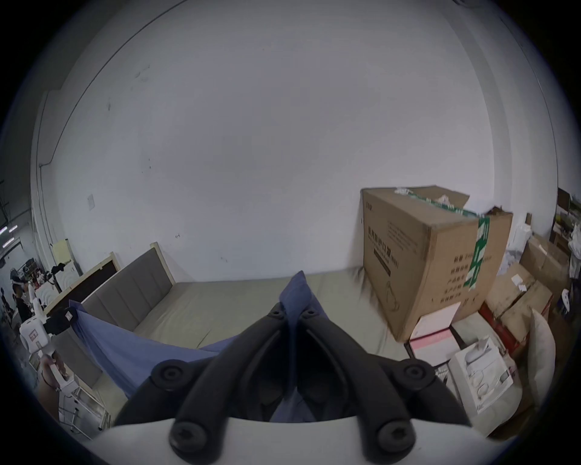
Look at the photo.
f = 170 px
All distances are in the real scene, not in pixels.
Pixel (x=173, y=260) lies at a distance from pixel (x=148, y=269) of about 8.9 inches.
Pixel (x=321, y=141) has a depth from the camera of 32.4 inches.
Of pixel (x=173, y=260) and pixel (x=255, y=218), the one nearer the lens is pixel (x=255, y=218).
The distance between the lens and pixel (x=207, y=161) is 35.0 inches.
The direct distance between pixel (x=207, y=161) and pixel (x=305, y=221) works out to 27.2 inches.
